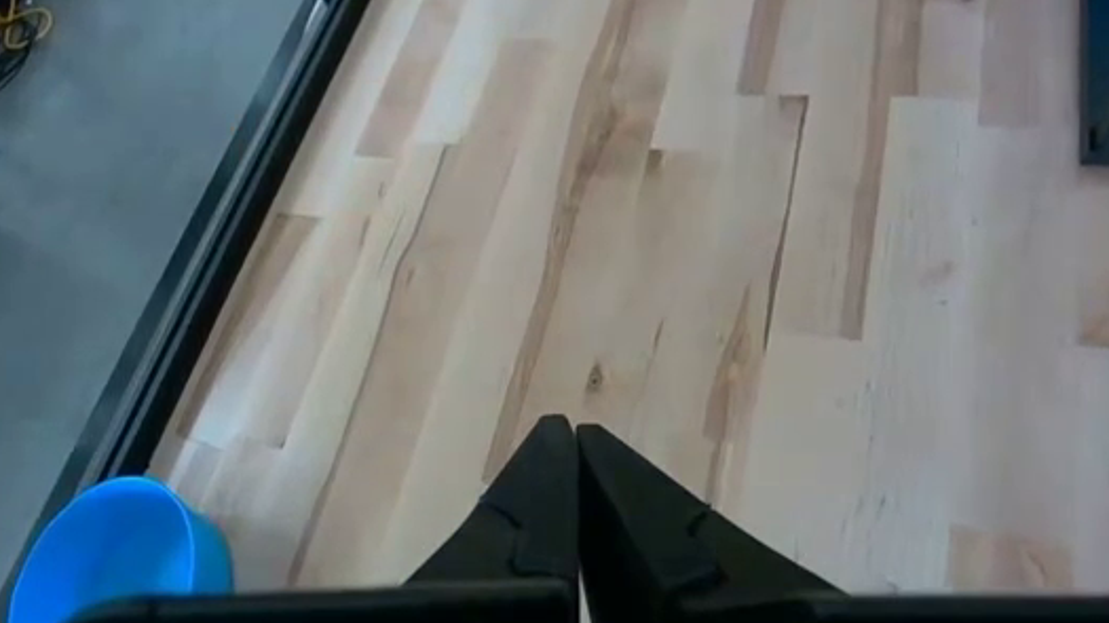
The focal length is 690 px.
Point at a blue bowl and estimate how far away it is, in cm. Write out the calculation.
Pixel: (125, 545)
Edge pixels: (6, 622), (202, 517)
Size in pixels = sqrt((202 - 6)**2 + (622 - 517)**2) = 222 px
Physical size ~ 12.1 cm
Depth = focal length * physical size / size in pixels = 690 * 12.1 / 222 = 37.6 cm
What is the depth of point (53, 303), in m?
1.996
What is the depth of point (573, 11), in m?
0.501
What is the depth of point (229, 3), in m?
2.359
